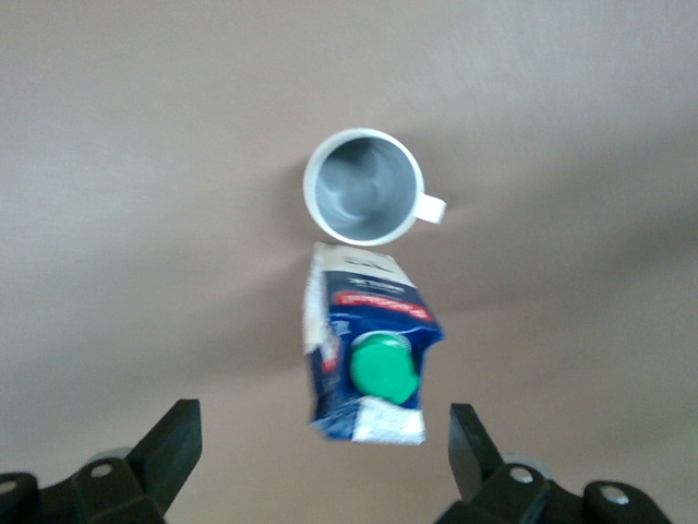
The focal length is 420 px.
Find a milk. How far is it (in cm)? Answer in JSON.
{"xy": [372, 337], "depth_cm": 23.0}
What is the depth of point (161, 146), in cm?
37.4
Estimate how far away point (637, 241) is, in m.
0.434
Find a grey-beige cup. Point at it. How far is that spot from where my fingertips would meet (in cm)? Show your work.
Where the fingertips would meet: pixel (325, 426), depth ~ 16.4 cm
Grey-beige cup: pixel (362, 188), depth ~ 39.4 cm
Forward = object depth - fingertip depth = 39.4 - 16.4 = 23.0 cm
Right of the fingertips ~ 2.0 cm
Down from the fingertips ~ -13.5 cm
Straight-line distance = sqrt(forward**2 + right**2 + down**2) = sqrt(23.0**2 + 2.0**2 + (-13.5)**2) = 26.7 cm
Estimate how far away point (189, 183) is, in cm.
38.4
